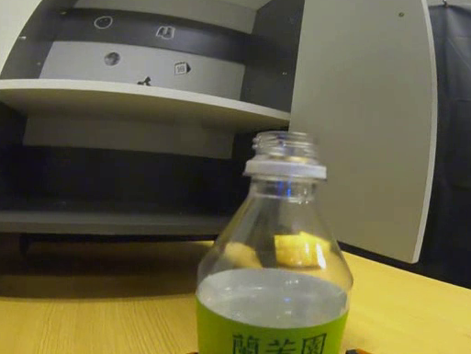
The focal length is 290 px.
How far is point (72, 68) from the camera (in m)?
0.46
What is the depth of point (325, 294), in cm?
10.1
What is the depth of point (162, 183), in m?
0.61
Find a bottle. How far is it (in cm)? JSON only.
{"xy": [274, 272], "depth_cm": 10.1}
